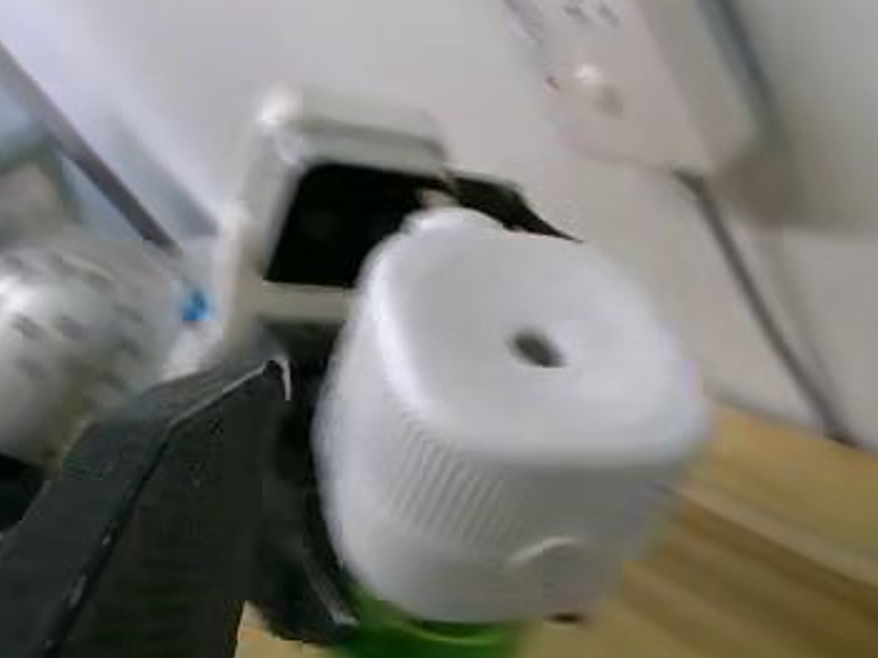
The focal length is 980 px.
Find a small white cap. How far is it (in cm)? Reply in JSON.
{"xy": [511, 424], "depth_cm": 11.3}
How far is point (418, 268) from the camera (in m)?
0.127
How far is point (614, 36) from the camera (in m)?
0.296
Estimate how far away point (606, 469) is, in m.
0.114
